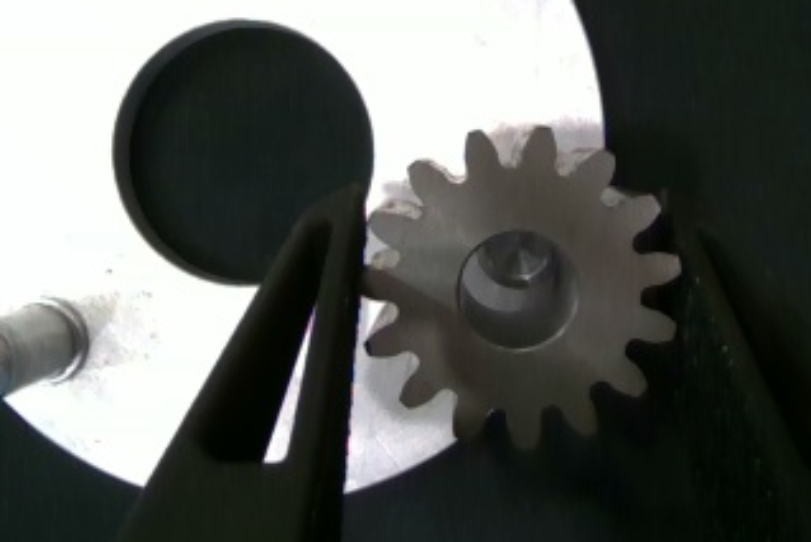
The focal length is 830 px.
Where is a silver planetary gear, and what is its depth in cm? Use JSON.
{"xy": [552, 309], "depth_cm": 11.7}
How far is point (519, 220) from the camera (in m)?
0.110
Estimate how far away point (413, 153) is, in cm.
15.2
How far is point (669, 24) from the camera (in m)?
0.159
